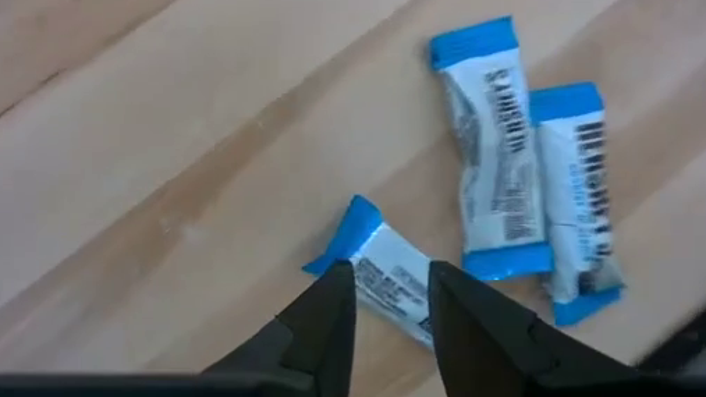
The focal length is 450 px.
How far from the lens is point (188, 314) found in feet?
0.53

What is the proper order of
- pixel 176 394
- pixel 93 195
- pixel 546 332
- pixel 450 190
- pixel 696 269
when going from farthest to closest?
pixel 696 269
pixel 450 190
pixel 93 195
pixel 546 332
pixel 176 394

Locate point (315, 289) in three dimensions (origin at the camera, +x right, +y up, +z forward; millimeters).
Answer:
(-7, -18, 88)

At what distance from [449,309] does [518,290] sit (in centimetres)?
10.5

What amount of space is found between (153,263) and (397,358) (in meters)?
0.10

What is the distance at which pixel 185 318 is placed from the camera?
0.16 meters

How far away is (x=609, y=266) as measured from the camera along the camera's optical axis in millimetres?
173

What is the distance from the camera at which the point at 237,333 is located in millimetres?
165

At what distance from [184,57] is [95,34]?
27 millimetres

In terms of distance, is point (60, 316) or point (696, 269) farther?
point (696, 269)

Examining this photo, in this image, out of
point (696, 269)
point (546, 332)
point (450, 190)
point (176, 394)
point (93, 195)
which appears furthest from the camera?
point (696, 269)

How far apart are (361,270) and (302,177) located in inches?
1.51

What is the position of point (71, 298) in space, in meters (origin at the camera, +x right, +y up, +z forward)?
(-0.096, -0.034, 0.152)

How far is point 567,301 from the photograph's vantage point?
17.2 cm

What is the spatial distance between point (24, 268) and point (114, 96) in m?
0.06

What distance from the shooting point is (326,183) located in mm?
161

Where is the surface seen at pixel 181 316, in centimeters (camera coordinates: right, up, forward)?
(-6.1, -4.2, 16.0)

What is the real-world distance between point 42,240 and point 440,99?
14.3cm

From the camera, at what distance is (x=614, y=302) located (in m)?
0.19

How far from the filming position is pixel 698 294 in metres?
0.20

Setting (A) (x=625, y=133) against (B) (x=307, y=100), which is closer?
(B) (x=307, y=100)

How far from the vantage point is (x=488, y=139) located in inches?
6.09

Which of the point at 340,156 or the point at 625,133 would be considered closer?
the point at 340,156
